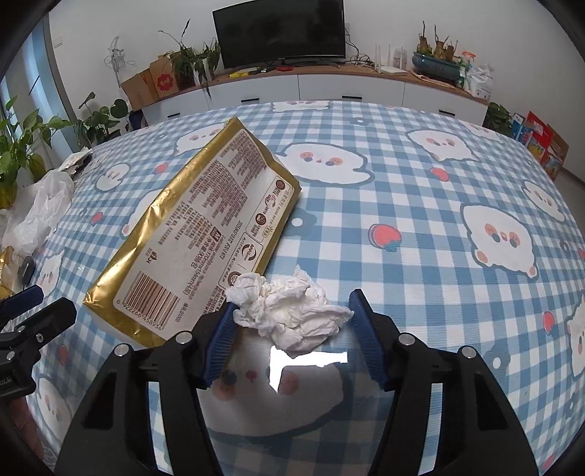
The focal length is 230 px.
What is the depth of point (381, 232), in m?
0.164
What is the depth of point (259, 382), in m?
0.109
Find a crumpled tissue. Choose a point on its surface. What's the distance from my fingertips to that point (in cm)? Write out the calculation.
Where the fingertips would meet: at (300, 300), depth ≈ 12.9 cm
Crumpled tissue: at (292, 314), depth ≈ 11.1 cm
Ahead = object depth - fingertip depth = 11.1 - 12.9 = -1.8 cm
Right of the fingertips ≈ -0.4 cm
Down from the fingertips ≈ 0.2 cm
Total distance = sqrt(ahead^2 + right^2 + down^2) = sqrt((-1.8)^2 + (-0.4)^2 + 0.2^2) = 1.9 cm
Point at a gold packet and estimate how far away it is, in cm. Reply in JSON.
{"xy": [205, 249], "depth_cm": 11.2}
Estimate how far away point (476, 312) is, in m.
0.116
